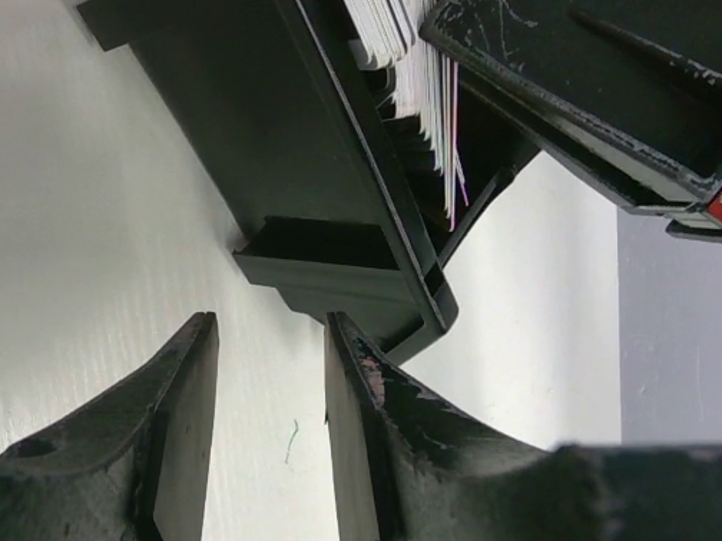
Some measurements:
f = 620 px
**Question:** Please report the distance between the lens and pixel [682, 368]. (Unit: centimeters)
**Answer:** about 57.9 cm

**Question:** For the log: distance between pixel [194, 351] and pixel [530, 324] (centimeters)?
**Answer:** about 32.1 cm

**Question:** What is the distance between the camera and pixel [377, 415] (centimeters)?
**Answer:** about 8.5 cm

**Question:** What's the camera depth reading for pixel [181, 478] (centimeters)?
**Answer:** about 8.7 cm

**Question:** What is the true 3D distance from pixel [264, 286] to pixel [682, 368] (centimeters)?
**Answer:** about 47.9 cm

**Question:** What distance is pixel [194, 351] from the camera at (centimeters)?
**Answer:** about 10.9 cm

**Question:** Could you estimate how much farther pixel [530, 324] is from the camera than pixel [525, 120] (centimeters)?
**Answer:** about 21.3 cm

